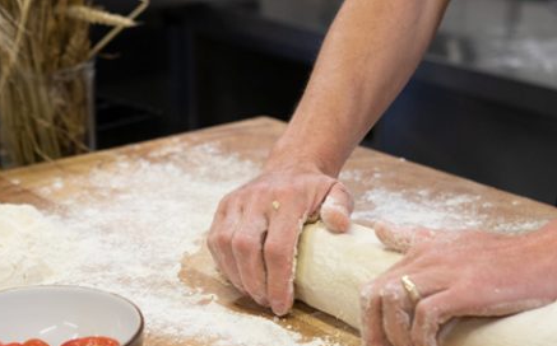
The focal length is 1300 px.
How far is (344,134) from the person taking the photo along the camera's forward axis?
5.05ft

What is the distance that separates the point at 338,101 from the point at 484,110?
2.79 ft

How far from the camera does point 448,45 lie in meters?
2.48

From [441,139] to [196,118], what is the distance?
72 centimetres

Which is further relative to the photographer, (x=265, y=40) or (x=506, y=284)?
(x=265, y=40)

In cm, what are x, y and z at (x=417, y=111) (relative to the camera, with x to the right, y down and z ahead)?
(27, -12, 248)

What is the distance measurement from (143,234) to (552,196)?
3.32 ft

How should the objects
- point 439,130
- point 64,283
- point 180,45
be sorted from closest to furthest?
1. point 64,283
2. point 439,130
3. point 180,45

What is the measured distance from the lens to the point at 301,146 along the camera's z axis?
1509mm

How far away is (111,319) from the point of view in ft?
3.81

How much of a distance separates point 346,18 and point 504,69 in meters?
0.73

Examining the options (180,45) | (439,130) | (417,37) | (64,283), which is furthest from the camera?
(180,45)

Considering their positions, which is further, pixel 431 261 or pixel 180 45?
pixel 180 45

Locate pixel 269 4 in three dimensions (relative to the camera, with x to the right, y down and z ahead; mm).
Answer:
(-19, -372, 2870)

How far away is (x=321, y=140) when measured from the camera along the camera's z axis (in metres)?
1.52

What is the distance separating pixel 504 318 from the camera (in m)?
1.12

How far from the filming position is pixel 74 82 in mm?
1891

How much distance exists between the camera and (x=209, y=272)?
140 centimetres

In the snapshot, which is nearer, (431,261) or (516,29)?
(431,261)

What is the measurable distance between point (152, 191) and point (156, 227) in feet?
0.41

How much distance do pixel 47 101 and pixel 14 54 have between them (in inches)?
5.2

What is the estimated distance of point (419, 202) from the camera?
1584 mm

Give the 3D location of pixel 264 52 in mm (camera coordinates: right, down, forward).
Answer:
(-30, -260, 2807)
